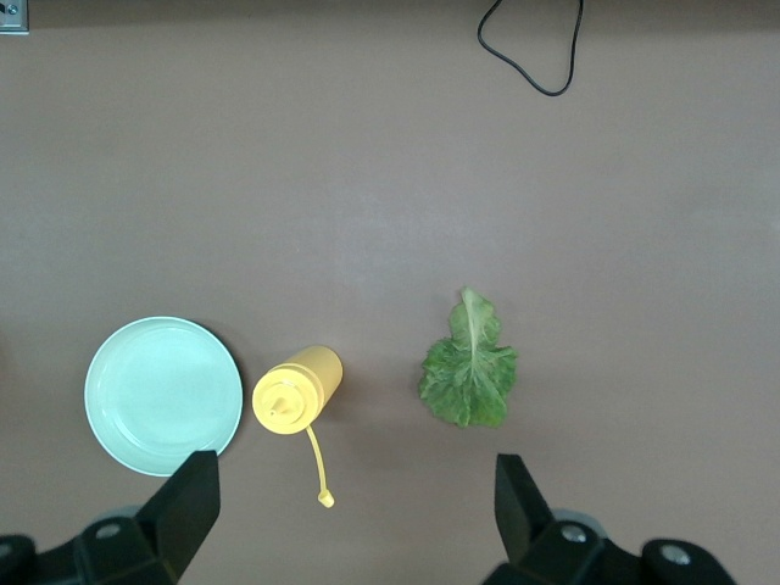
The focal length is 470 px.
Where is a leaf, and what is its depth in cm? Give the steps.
Position in the image: (467, 383)
Endpoints: (450, 422), (495, 315)
Apparent size = √((495 − 450)² + (422 − 315)²) = 116 px
Physical size ≈ 14.4 cm
Depth = focal length × physical size ÷ apparent size = 470 × 14.4 ÷ 116 = 58.3 cm
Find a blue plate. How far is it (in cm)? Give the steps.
Position in the image: (163, 395)
Endpoints: (90, 425), (234, 362)
Apparent size = √((234 − 90)² + (425 − 362)²) = 157 px
Physical size ≈ 19.7 cm
Depth = focal length × physical size ÷ apparent size = 470 × 19.7 ÷ 157 = 59.0 cm
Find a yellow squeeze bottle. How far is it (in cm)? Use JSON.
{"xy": [296, 389], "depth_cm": 42.5}
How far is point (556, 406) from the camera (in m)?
0.589
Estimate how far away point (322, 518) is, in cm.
59.9
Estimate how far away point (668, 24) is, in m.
0.578
